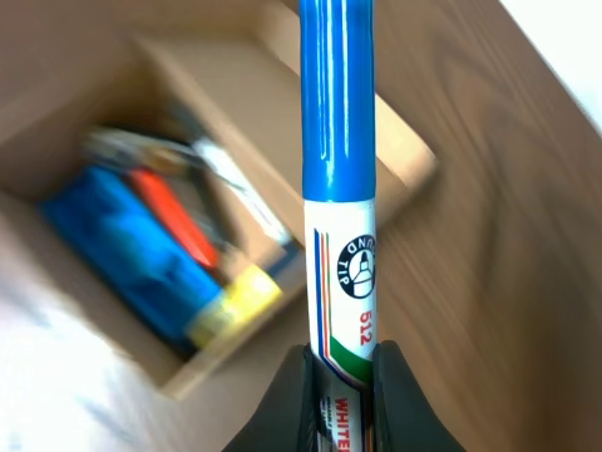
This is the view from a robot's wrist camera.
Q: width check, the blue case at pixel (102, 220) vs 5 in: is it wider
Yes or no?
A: no
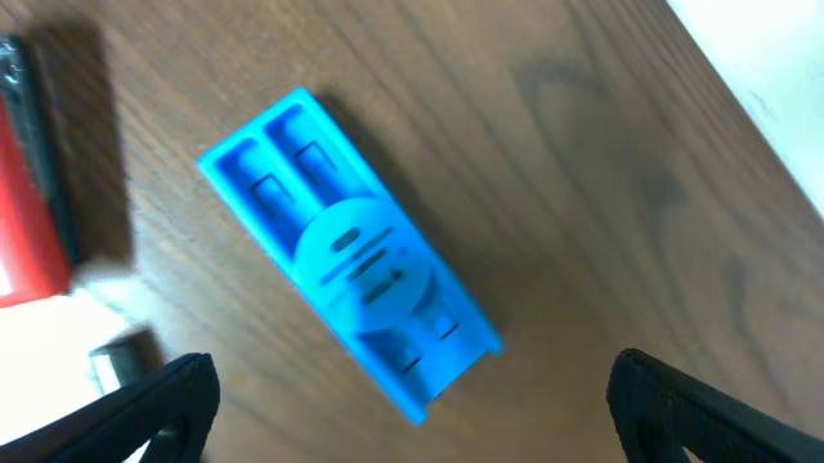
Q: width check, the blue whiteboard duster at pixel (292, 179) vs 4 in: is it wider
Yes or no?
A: no
